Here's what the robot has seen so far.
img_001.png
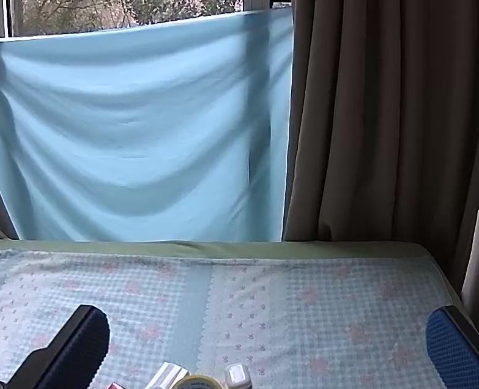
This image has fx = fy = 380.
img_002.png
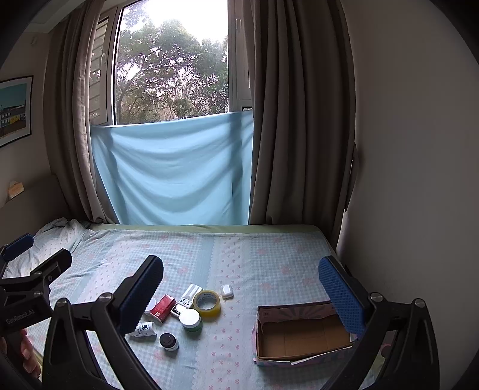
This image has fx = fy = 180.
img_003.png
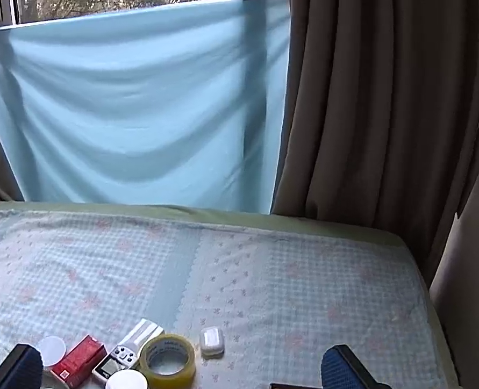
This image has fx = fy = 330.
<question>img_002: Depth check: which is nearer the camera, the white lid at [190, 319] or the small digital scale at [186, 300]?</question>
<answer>The white lid</answer>
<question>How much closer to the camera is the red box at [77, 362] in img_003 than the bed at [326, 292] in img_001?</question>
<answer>0.375 m</answer>
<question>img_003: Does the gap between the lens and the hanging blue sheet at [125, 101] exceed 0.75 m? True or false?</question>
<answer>True</answer>
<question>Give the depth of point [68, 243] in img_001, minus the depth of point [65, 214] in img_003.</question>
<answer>0.172 m</answer>
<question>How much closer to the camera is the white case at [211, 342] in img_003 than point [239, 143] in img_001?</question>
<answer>0.613 m</answer>
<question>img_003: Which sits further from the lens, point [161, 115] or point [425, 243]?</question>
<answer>Point [161, 115]</answer>
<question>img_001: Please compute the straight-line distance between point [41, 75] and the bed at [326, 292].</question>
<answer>1.109 m</answer>
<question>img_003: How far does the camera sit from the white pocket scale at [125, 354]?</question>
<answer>0.511 m</answer>
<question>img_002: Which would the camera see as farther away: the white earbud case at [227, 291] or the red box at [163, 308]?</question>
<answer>The white earbud case</answer>
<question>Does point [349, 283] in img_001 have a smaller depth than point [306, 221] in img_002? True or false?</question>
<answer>True</answer>
